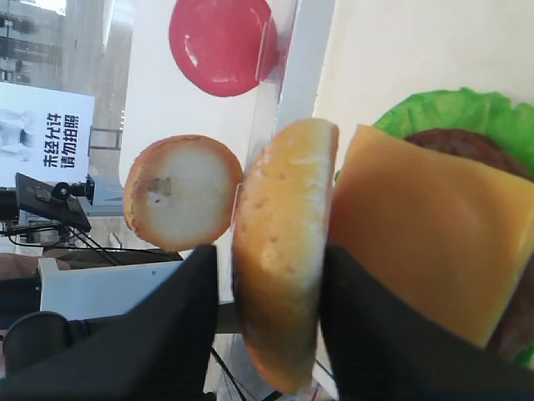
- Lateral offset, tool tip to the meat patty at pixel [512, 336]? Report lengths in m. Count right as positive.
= 0.079
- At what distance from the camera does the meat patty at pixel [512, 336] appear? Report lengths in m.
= 0.132
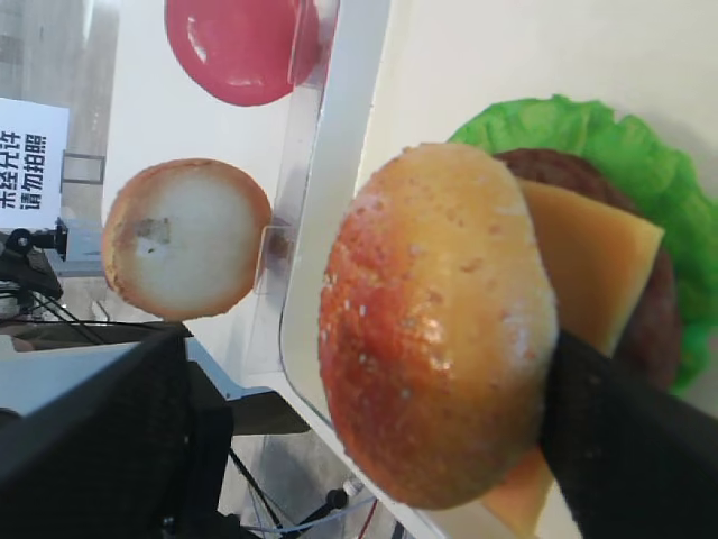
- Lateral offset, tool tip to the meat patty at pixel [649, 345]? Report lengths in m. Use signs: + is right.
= 0.067
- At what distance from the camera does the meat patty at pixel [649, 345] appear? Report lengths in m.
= 0.128
